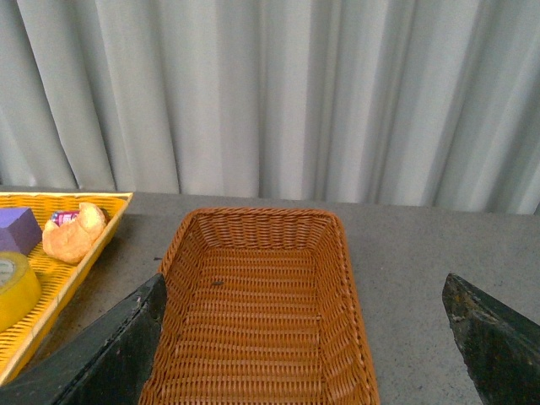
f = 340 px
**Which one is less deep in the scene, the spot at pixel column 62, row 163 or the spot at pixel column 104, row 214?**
The spot at pixel column 104, row 214

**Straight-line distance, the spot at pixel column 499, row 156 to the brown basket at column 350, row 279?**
43.5 cm

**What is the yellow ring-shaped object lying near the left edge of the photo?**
It looks like a roll of yellow tape.

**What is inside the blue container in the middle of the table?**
The container in the middle of the table is brown, not blue, and it is empty.

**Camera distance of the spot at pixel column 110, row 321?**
7.8 cm

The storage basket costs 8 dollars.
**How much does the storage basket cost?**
The storage basket costs 8 dollars.

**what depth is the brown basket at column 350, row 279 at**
40.6 cm

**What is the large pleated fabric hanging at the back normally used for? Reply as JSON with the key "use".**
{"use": "covering a window or screening off an area"}

